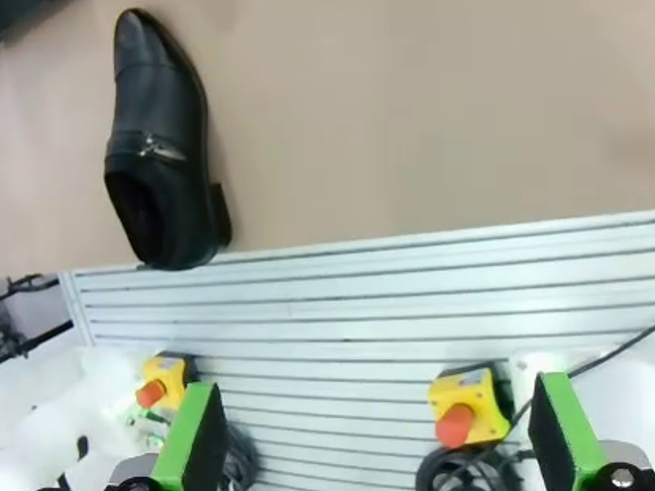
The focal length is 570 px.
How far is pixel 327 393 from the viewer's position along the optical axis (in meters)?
0.791

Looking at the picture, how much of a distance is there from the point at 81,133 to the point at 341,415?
1.693ft

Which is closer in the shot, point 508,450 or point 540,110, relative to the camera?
point 540,110

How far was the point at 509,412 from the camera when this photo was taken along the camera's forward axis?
2.104ft

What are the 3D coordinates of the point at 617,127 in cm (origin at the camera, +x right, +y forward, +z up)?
(21.6, 38.5, 8.8)

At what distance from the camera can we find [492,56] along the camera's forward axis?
414 mm

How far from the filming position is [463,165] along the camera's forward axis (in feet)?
1.490

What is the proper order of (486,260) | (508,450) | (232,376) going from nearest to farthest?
(486,260)
(508,450)
(232,376)

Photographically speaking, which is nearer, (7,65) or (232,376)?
(7,65)

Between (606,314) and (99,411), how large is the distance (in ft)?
2.537

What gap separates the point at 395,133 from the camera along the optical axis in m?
0.473

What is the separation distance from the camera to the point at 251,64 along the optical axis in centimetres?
51.9

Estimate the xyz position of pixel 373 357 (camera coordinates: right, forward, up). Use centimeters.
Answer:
(5.8, 73.1, -14.5)

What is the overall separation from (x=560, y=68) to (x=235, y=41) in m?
0.298

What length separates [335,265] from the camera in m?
0.712

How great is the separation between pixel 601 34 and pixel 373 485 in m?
0.693

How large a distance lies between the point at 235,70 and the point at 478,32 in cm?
23.5

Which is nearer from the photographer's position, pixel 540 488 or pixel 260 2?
pixel 260 2

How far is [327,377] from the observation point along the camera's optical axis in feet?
2.562

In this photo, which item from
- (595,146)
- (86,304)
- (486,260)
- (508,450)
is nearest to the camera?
(595,146)

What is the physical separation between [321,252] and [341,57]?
297mm

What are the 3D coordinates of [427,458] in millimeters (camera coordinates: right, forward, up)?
(128, 714, -282)

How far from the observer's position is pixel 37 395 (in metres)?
1.062
